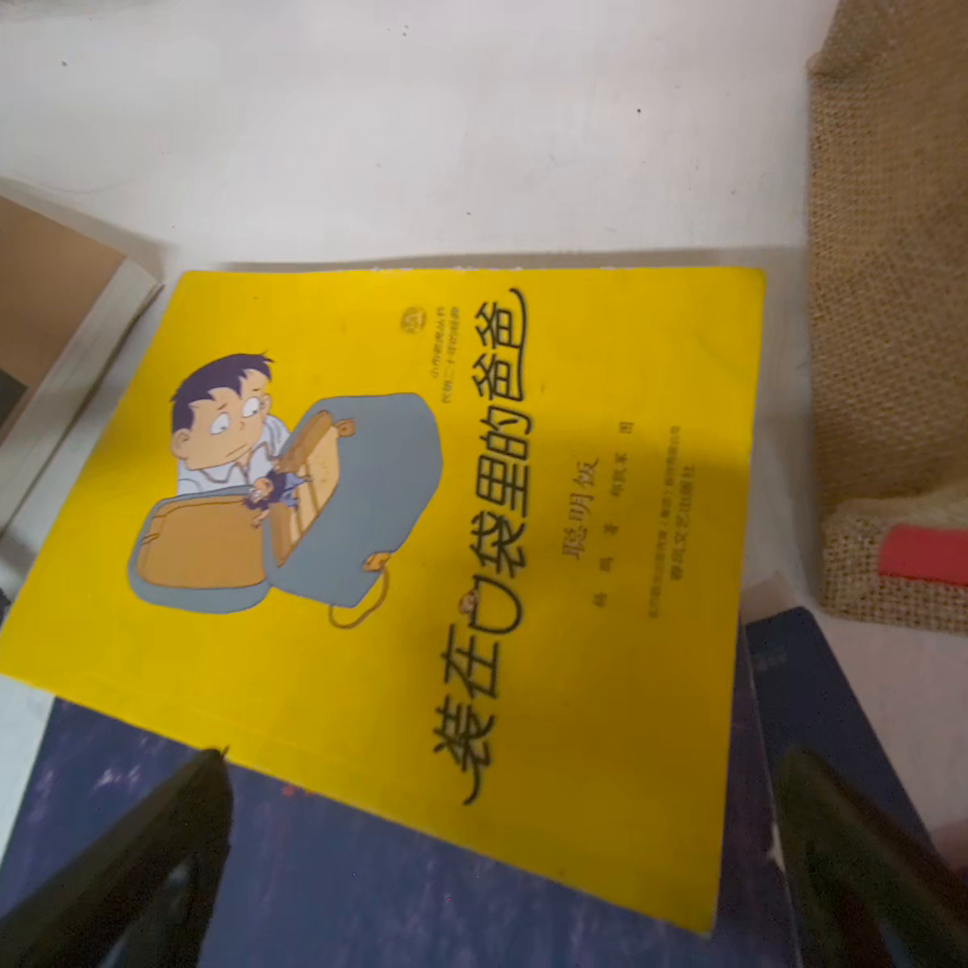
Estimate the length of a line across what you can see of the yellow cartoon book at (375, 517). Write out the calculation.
True size ≈ 15.2 cm
Opposite edges: (353, 806), (394, 271)
Size in pixels = √((394 - 353)² + (806 - 271)²) = 537 px
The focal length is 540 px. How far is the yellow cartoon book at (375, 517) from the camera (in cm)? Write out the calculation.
Depth = focal length · true size / size in pixels = 540 · 15.2 / 537 = 15.3 cm
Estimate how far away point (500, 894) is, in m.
0.126
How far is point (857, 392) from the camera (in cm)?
14.9
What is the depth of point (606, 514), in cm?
14.0
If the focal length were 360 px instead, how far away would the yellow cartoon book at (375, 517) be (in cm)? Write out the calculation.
Depth = focal length · true size / size in pixels = 360 · 15.2 / 537 = 10.2 cm
